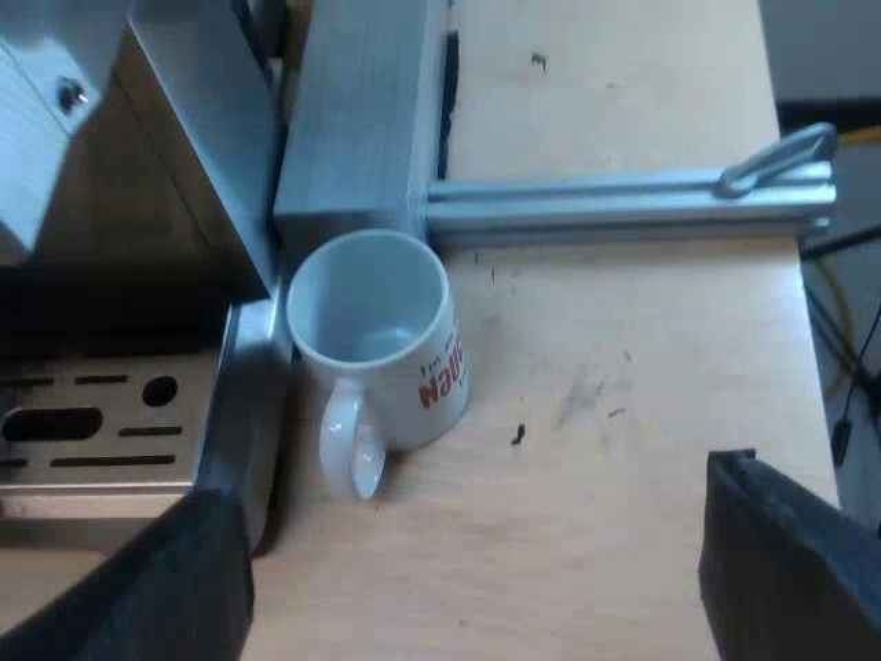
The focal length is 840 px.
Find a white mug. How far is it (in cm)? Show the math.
Location: (372, 310)
Opposite edges: (353, 233), (402, 448)
Size in the image = √((402 - 353)² + (448 - 233)²) = 221 px
True size ≈ 12.0 cm
Depth = focal length · true size / size in the image = 840 · 12.0 / 221 = 45.6 cm
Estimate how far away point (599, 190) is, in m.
0.512
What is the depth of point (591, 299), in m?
0.507
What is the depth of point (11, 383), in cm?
45.8
